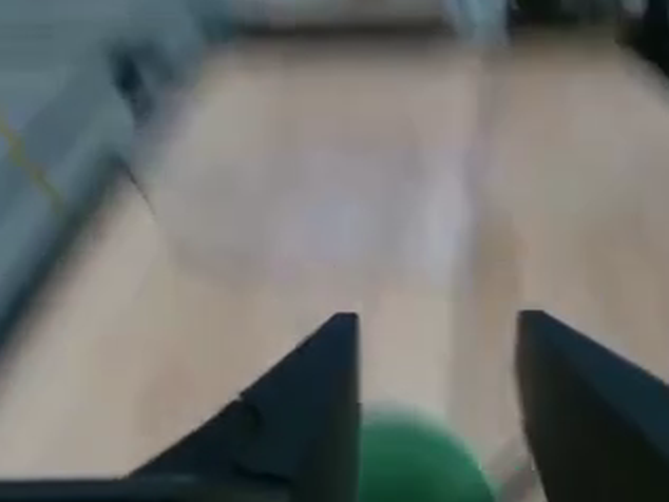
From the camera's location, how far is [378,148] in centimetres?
60.7

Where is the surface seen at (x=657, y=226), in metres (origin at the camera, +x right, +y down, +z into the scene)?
(0.239, -0.018, 0.493)

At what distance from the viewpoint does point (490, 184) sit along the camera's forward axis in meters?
0.551

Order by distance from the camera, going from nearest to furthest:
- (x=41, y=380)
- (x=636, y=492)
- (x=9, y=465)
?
(x=636, y=492)
(x=9, y=465)
(x=41, y=380)

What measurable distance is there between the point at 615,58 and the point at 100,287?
533mm

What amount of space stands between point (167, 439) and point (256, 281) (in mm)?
132

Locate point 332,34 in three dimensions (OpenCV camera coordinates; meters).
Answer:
(-0.002, -0.246, 0.764)

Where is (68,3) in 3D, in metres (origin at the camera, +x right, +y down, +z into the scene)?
(-1.186, -1.110, 3.048)

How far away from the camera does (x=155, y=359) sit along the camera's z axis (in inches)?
18.30

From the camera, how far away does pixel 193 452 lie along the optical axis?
0.214 feet

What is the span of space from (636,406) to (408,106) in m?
0.601

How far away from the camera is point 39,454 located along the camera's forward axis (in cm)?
42.2

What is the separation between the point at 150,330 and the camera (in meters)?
0.484

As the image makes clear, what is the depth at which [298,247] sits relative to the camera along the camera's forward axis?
1.643 ft

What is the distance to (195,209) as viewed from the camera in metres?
0.488

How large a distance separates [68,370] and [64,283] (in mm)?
88

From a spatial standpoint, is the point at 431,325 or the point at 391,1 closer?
the point at 431,325

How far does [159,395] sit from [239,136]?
0.944ft

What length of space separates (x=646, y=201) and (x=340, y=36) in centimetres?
39.7

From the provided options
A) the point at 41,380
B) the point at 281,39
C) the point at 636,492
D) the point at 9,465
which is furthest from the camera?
the point at 281,39

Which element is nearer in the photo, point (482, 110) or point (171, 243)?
point (171, 243)

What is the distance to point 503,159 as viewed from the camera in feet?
1.881

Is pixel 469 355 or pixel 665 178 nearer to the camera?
pixel 469 355
